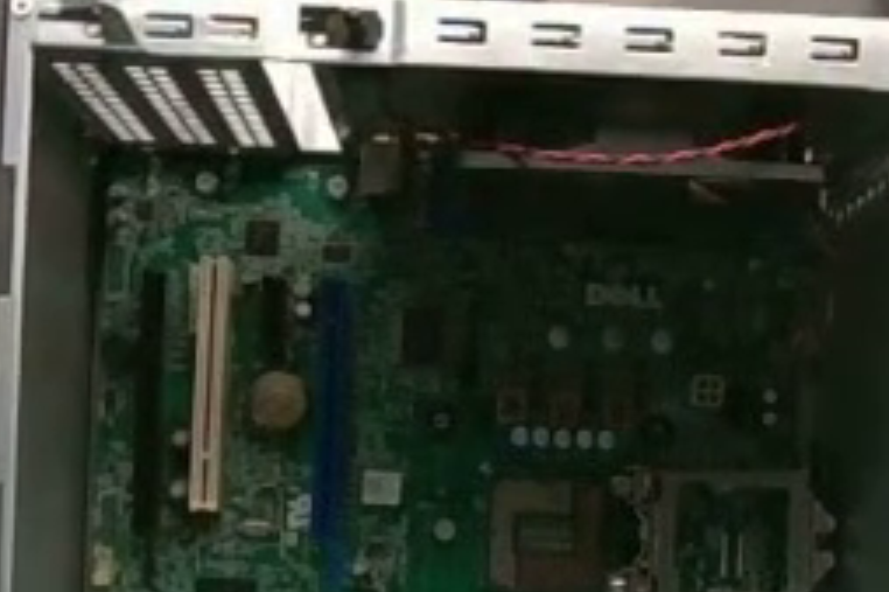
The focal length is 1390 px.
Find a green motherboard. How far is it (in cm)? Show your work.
Position in the image: (446, 436)
Edges: (88, 506), (822, 541)
Size in pixels = √((822 − 88)² + (541 − 506)²) = 735 px
Real size ≈ 24.9 cm
Depth = focal length × real size / size in pixels = 1390 × 24.9 / 735 = 47.1 cm
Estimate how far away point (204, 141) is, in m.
0.462
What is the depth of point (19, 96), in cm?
32.5
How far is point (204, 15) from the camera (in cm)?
32.2
